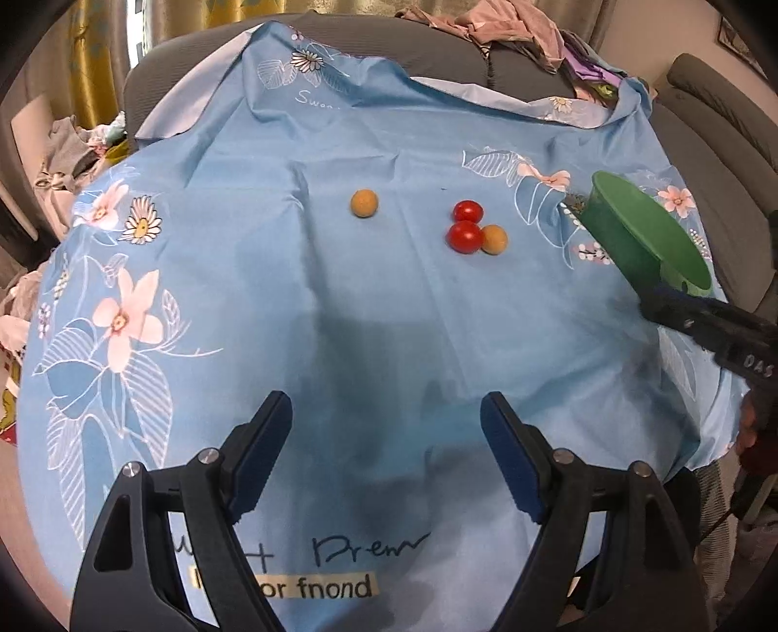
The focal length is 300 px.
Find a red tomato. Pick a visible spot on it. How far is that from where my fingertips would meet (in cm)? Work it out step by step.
Where the fingertips would meet: at (389, 395), depth ~ 13.1 cm
Red tomato: at (466, 237), depth ~ 23.6 cm
Ahead = object depth - fingertip depth = 23.6 - 13.1 = 10.5 cm
Right of the fingertips ~ 6.3 cm
Down from the fingertips ~ -10.1 cm
Total distance = sqrt(ahead**2 + right**2 + down**2) = sqrt(10.5**2 + 6.3**2 + (-10.1)**2) = 15.9 cm
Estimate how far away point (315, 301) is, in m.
0.17
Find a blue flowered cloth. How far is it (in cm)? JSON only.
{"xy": [217, 272], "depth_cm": 19.8}
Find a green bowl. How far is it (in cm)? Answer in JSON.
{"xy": [614, 222], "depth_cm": 21.8}
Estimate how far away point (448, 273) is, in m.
0.23
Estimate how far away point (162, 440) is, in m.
0.13
